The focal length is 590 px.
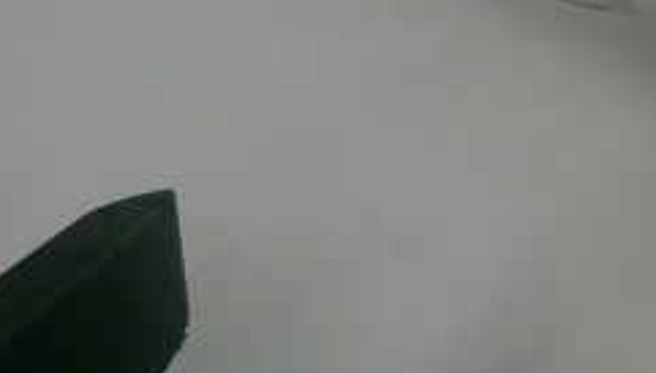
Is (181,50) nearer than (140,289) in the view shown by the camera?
No

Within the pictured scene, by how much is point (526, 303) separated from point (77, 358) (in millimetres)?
155

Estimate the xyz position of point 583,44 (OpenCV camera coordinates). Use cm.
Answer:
(14.6, -8.1, 31.9)

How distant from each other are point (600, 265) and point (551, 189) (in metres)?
0.04

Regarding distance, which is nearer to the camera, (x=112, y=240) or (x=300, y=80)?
(x=112, y=240)

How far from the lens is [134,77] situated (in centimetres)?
23.4

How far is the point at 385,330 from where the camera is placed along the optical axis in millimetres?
177

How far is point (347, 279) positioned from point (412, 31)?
155 millimetres

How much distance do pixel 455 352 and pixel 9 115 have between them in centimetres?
16.4

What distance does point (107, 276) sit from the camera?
73mm

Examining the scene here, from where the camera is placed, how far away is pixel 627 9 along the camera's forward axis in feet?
1.19

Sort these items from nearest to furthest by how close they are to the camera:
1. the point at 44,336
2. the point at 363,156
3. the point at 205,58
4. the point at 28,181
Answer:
the point at 44,336, the point at 28,181, the point at 363,156, the point at 205,58

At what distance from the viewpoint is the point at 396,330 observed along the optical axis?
177 millimetres

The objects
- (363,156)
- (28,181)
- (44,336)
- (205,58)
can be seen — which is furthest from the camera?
(205,58)

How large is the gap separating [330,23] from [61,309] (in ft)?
0.78

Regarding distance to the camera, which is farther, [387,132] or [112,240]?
[387,132]

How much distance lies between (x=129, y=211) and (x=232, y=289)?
10.0cm

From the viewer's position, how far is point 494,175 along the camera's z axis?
231 mm

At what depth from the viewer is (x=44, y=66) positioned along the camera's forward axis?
0.756 feet

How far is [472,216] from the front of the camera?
214mm

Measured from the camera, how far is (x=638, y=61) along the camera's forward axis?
1.045 ft

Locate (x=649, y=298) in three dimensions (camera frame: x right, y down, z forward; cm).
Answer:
(11.6, 4.1, 20.0)

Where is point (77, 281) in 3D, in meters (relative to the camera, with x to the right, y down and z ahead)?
(-0.026, 0.010, 0.068)
